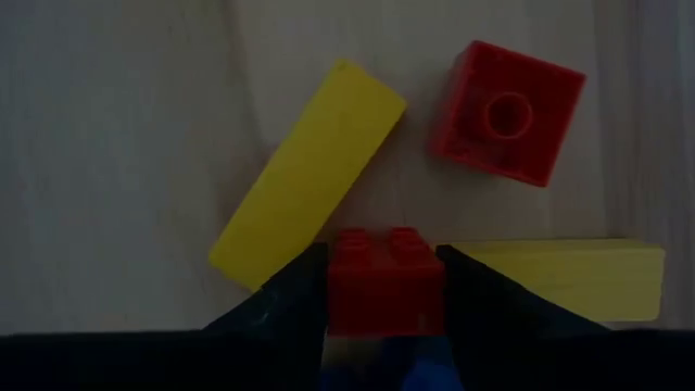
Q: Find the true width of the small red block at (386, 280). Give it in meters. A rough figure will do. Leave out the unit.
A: 0.03
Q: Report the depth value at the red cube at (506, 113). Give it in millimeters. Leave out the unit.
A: 91
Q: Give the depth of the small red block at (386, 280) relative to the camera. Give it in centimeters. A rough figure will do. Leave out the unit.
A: 9
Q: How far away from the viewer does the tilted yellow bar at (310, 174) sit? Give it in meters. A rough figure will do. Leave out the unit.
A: 0.10
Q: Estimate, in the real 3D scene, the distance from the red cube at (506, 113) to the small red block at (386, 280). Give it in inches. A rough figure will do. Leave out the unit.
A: 2
